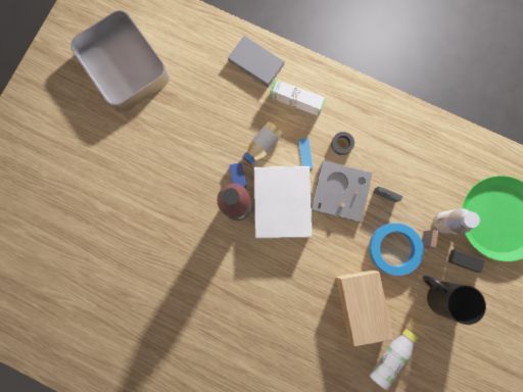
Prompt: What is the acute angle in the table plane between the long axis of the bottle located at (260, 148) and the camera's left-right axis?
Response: 49°

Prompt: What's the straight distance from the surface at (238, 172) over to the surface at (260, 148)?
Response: 7.3 cm

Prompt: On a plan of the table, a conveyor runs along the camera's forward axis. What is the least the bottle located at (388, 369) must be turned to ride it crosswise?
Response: 53°

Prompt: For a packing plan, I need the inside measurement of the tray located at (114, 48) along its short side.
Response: 14.6 cm

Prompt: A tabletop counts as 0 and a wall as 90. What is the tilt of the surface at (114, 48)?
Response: 0°

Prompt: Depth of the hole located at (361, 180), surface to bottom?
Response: 0.9 cm

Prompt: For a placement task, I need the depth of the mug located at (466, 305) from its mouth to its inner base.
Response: 9.4 cm

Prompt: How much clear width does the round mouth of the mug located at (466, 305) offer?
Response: 7.2 cm

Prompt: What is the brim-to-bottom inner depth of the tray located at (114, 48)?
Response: 4.4 cm

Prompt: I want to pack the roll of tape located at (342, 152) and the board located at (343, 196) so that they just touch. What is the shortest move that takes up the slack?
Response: 2.6 cm

